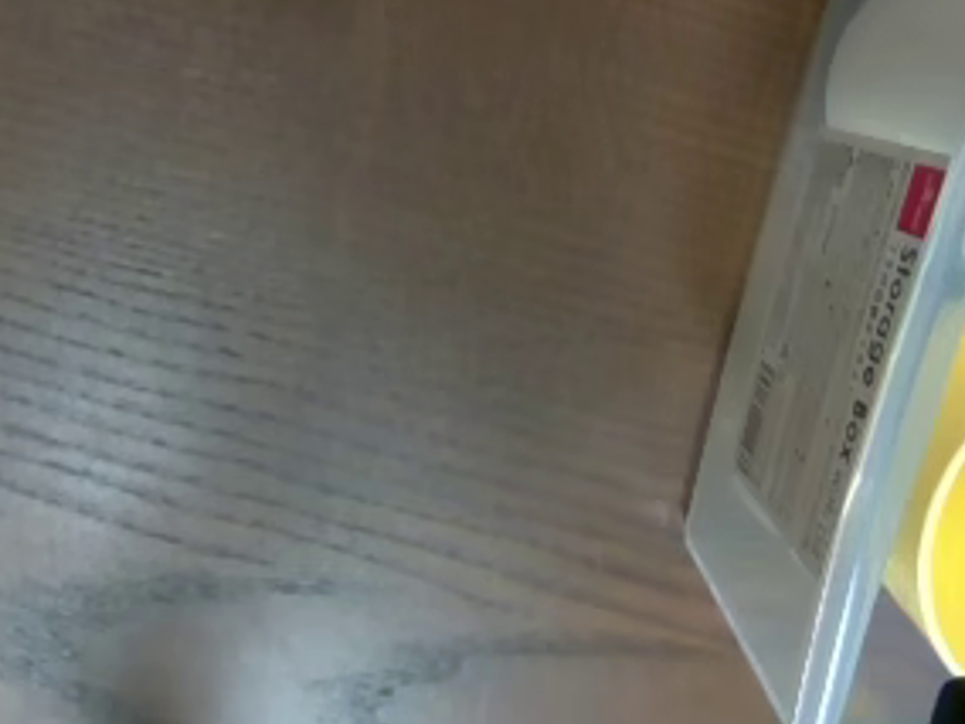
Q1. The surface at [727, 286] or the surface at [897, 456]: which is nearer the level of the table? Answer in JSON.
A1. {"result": "surface at [727, 286]"}

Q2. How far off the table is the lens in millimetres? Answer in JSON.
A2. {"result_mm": 258}

